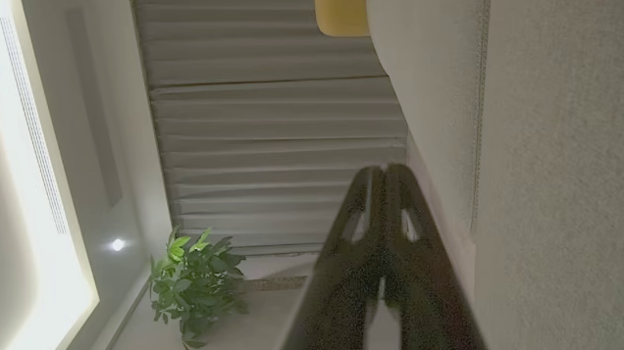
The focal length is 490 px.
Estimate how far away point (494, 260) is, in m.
0.37
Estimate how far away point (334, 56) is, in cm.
380.9
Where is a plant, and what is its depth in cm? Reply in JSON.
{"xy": [197, 275], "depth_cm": 354.7}
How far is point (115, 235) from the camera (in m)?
3.78
